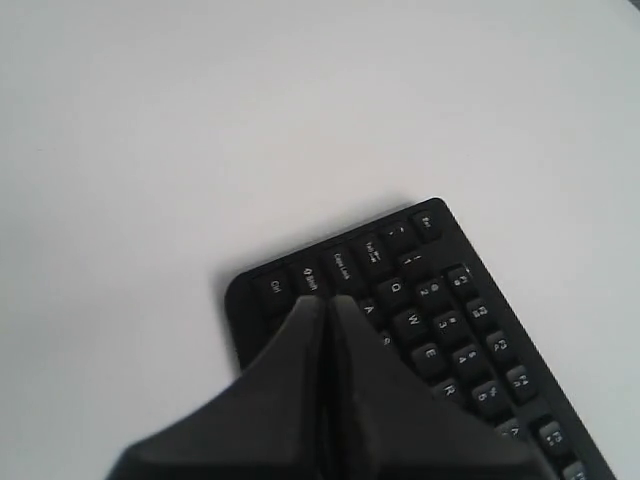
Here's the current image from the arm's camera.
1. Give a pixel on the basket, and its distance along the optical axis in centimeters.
Basket not found.
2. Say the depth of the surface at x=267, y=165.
31.4 centimetres.
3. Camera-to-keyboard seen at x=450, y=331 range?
25.6 centimetres.
